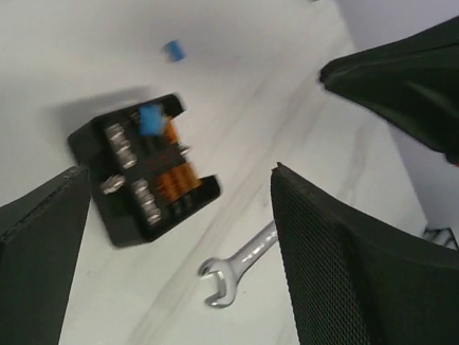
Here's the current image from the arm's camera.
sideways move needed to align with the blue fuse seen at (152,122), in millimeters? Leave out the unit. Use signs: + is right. -13
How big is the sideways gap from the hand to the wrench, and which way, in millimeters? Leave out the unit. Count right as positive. 44
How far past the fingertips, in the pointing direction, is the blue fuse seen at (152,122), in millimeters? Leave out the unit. 102
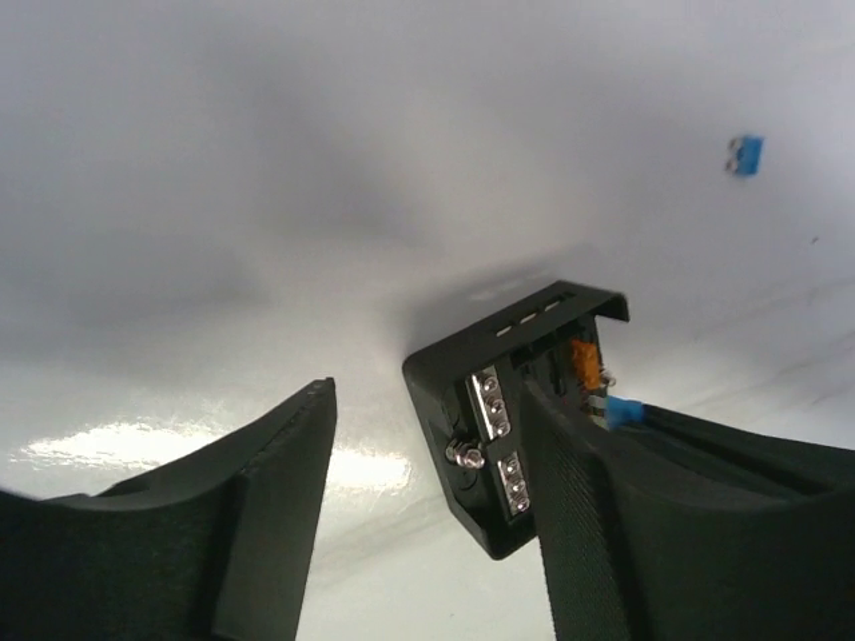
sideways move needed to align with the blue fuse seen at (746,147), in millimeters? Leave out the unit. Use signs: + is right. 167
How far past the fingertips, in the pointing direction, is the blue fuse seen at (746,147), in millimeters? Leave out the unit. 153
